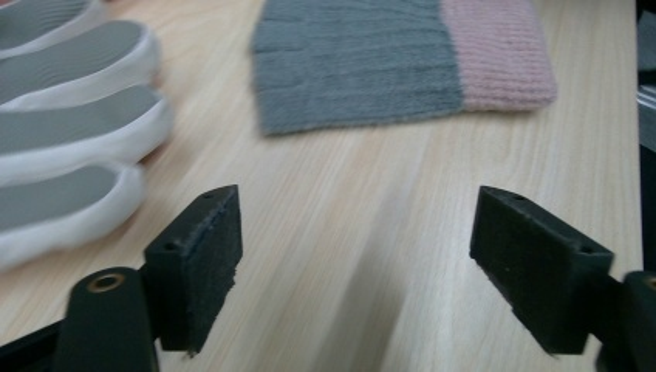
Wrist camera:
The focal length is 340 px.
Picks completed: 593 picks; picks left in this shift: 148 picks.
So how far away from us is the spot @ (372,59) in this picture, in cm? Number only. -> 16.6
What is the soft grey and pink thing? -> It is a knitted fabric item, perhaps something to wear.
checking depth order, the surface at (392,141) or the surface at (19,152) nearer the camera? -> surface at (19,152)
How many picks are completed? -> 593 picks
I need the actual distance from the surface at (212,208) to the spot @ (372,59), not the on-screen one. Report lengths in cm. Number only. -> 12.0
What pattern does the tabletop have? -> It has a pale wood grain with fine streaks.
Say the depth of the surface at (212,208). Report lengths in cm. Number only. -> 8.1
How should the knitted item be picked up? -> Gently pinch a fold of it.
